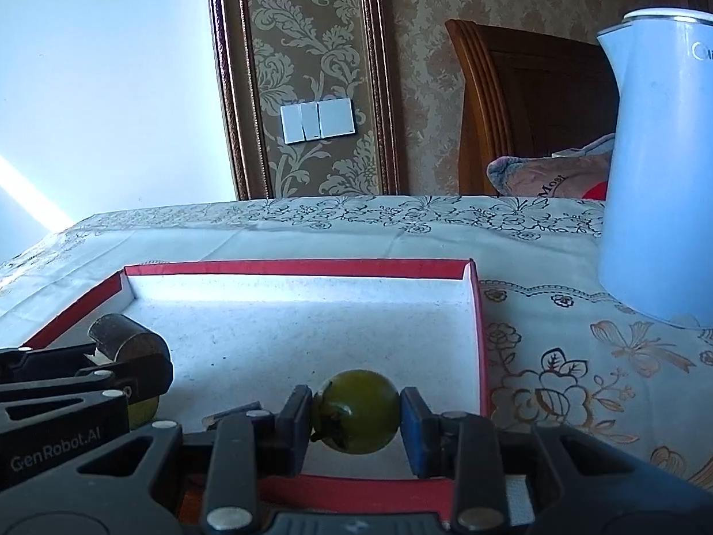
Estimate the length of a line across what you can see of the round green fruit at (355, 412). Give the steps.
Real span: about 2.8 cm
Endpoints: (355, 454), (357, 369)
Apparent span = sqrt((357 - 355)^2 + (454 - 369)^2) = 85 px
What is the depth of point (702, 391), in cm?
19.0
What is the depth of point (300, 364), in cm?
26.8
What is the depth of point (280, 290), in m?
0.339
